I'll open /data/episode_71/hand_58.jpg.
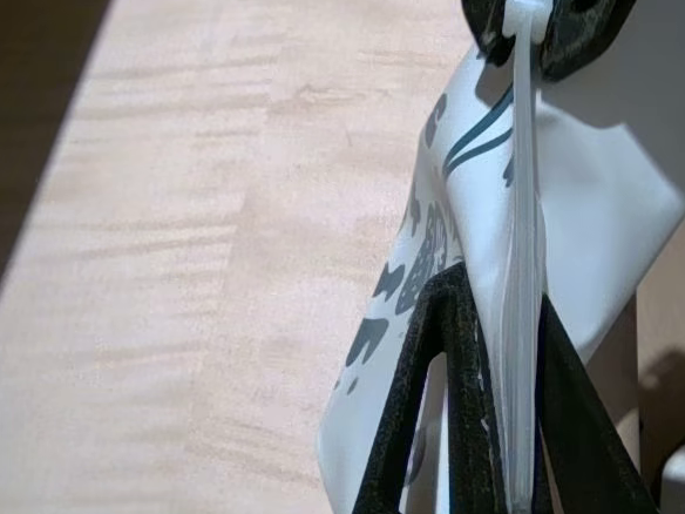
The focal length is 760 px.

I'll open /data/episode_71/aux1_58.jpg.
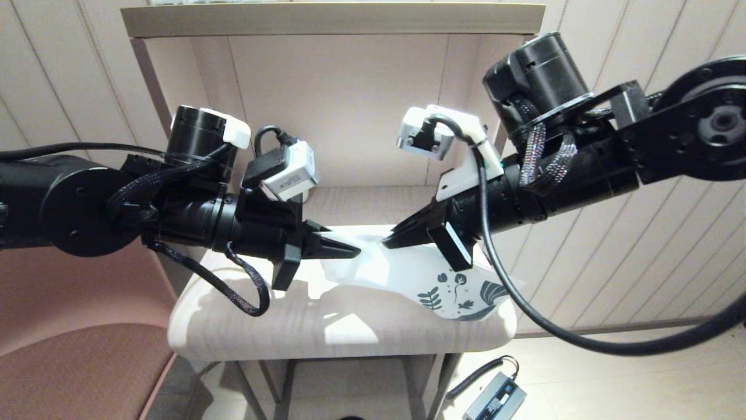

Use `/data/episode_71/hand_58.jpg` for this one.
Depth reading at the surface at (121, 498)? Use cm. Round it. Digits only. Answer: 22
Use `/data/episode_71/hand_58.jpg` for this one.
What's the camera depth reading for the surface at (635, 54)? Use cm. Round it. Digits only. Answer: 13
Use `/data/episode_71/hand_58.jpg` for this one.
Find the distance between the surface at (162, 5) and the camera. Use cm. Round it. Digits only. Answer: 33
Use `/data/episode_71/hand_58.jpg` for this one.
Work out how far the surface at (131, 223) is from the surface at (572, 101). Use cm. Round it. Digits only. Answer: 19
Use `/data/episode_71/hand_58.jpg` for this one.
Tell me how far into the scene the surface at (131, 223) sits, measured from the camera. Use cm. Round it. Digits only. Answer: 27
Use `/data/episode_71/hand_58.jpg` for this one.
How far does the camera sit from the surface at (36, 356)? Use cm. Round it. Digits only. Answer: 26
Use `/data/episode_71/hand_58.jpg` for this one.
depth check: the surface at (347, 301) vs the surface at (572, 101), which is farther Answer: surface at (347, 301)
